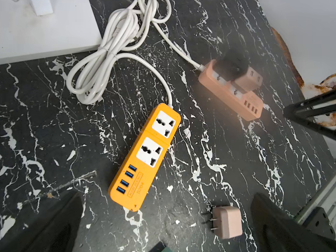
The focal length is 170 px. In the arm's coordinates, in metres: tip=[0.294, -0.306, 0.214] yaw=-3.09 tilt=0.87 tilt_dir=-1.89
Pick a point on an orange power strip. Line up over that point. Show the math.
Orange power strip: at (144, 156)
Where the gripper would land: (120, 181)
Offset right in the image ≈ 0.033 m
Offset up in the image ≈ 0.032 m
Image right, in the arm's axes = (cos(yaw), sin(yaw)) = (cos(-3.09), sin(-3.09)) = (-0.999, -0.052)
Image up, in the arm's axes = (-sin(yaw), cos(yaw)) = (0.052, -0.999)
Move = offset right × image right + offset up × image up = 0.033 × (-0.999, -0.052) + 0.032 × (0.052, -0.999) = (-0.031, -0.034) m
New position = tip + move = (0.294, -0.306) + (-0.031, -0.034) = (0.263, -0.340) m
Distance to move = √((-0.031)² + (-0.034)²) = 0.046 m
Lined up already (within 0.02 m)? 0.046 ≥ 0.02, so no
